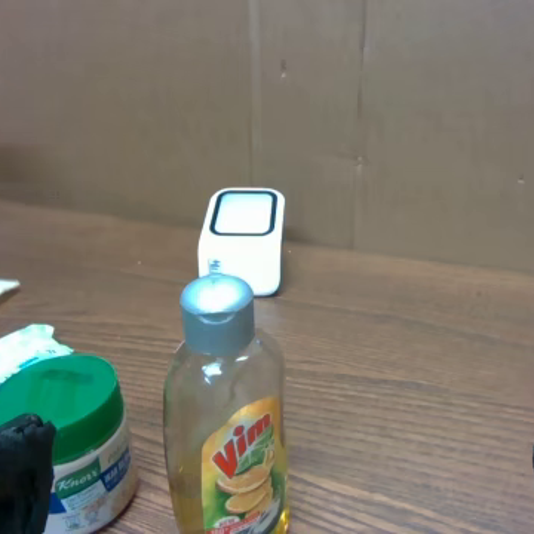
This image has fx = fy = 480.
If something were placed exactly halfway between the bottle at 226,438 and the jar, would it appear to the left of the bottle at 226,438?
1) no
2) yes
2)
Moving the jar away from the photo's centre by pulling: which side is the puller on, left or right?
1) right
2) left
2)
